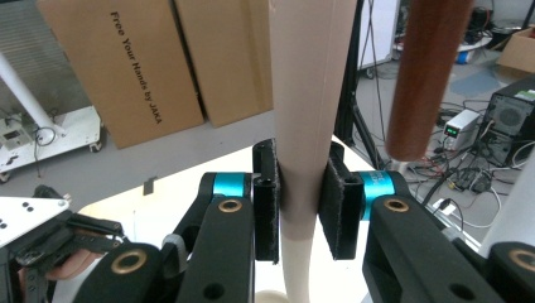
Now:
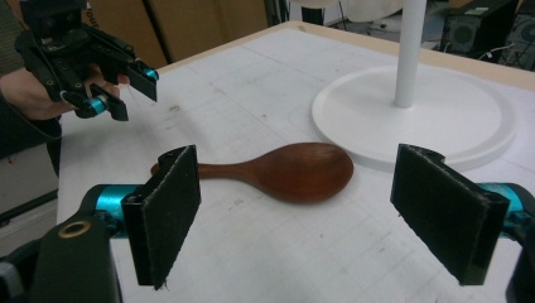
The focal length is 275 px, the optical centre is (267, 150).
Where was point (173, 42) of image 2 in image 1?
[204, 78]
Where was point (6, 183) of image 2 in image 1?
hidden
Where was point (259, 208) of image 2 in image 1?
out of view
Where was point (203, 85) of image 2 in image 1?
hidden
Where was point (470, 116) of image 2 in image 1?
out of view
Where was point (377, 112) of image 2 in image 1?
out of view
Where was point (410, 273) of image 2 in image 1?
out of view
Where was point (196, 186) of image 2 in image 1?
on the gripper
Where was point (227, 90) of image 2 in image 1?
hidden
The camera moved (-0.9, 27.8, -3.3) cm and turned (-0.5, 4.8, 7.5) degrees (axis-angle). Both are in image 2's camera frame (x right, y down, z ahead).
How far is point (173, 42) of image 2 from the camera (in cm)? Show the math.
In image 1: (204, 78)
Lens distortion: small
Without the rotation = (204, 78) rotated by (0.5, -4.8, -7.5) degrees = (170, 84)
Disparity in y = 84 - 42 = 42 px
Pixels from centre = 84 - 150 = -66 px
Depth = (focal length · move down - pixels from centre · move ahead) / disparity = (275 · 27.8 - (-66) · (-3.3)) / 42 = (7645 - 217.8) / 42 = 7427.2 / 42 = 176.8 cm
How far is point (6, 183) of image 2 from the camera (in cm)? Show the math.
In image 1: hidden, so can't triangulate
Depth ≈ 149.3 cm
